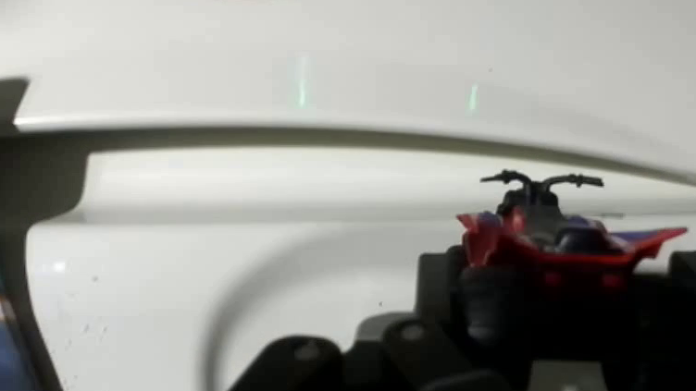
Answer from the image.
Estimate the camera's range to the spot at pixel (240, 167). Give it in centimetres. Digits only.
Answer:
24.0
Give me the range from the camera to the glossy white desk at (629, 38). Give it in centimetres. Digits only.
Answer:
24.9
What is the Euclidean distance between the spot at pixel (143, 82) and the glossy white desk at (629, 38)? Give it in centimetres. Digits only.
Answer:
17.5
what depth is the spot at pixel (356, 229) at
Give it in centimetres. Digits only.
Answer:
22.2
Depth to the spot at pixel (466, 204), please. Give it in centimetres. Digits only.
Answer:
23.5
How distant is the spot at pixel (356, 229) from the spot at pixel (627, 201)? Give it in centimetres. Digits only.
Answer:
10.2
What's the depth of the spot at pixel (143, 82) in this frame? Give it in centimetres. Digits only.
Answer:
23.0
